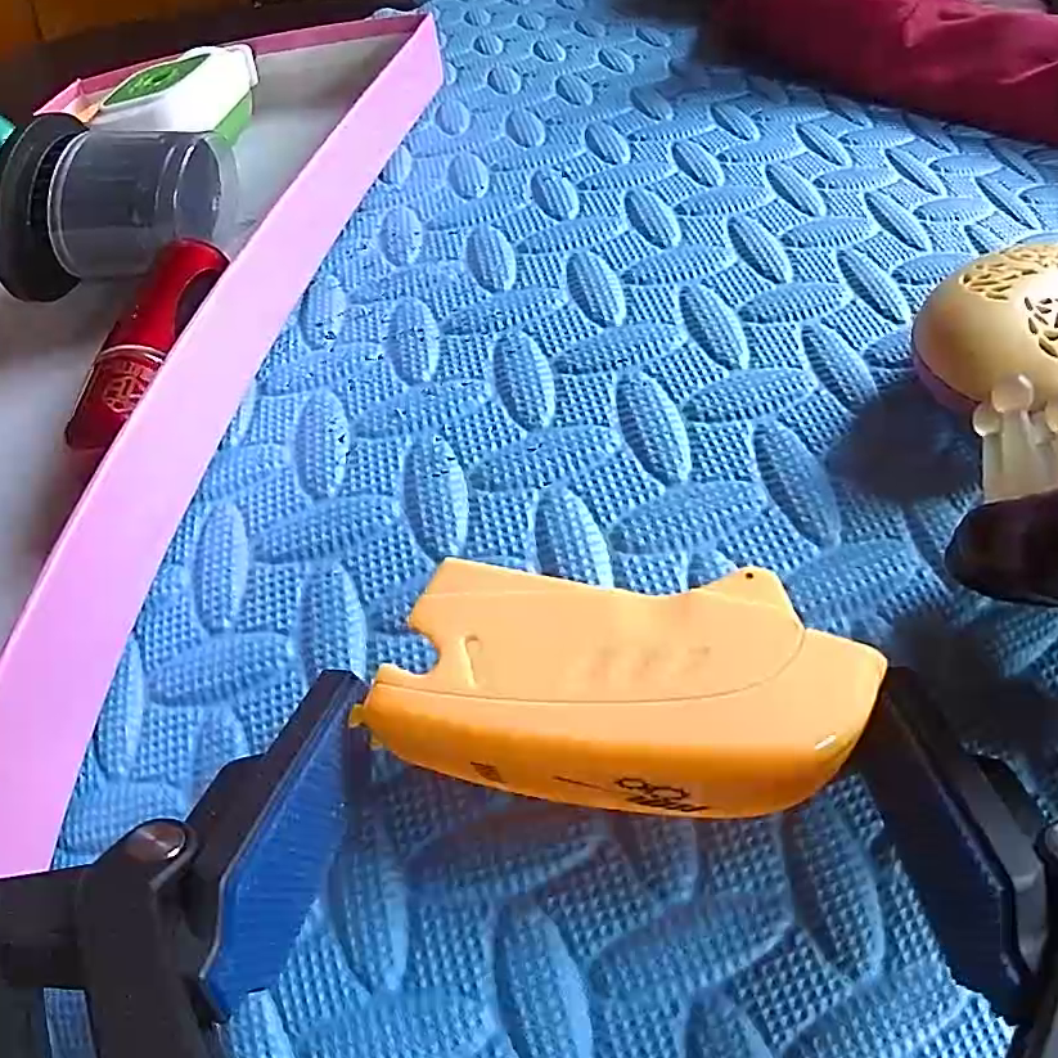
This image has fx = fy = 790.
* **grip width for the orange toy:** 3.0 centimetres
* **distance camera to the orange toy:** 9.7 centimetres
